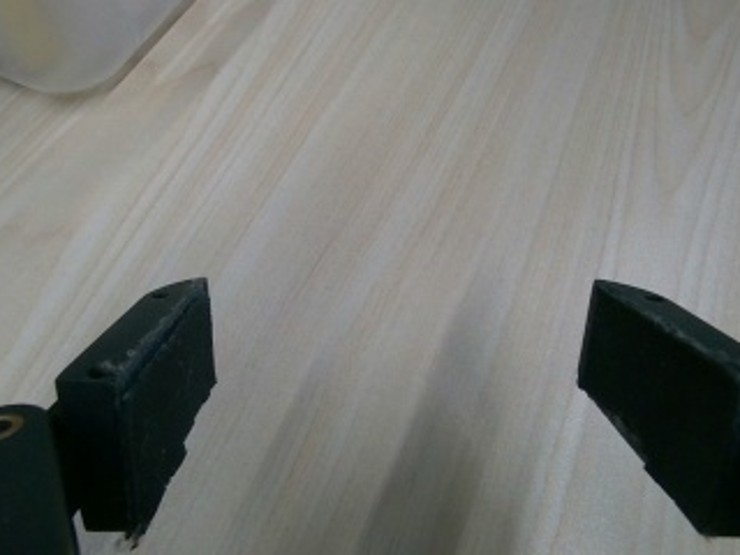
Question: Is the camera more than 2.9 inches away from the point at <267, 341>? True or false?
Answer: true

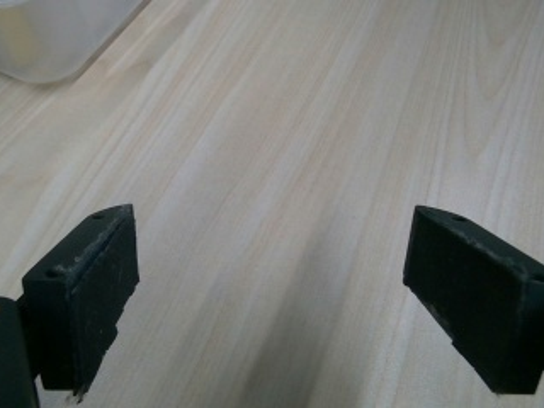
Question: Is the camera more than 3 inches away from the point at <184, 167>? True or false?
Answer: true

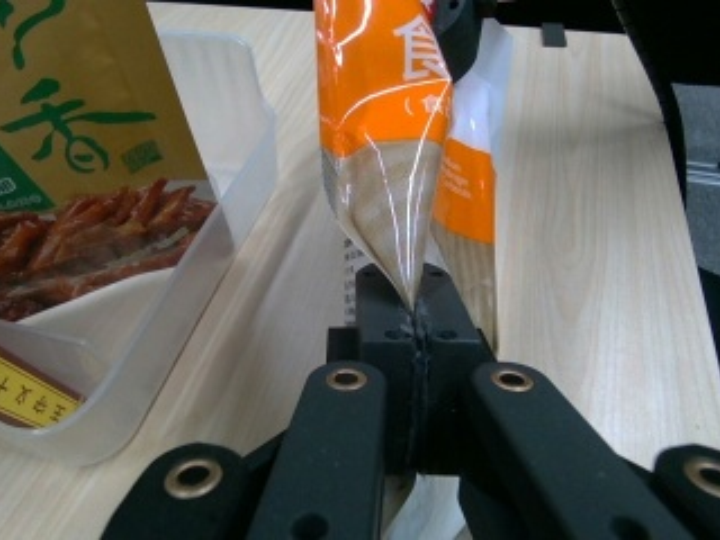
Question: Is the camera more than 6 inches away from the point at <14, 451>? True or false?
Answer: true

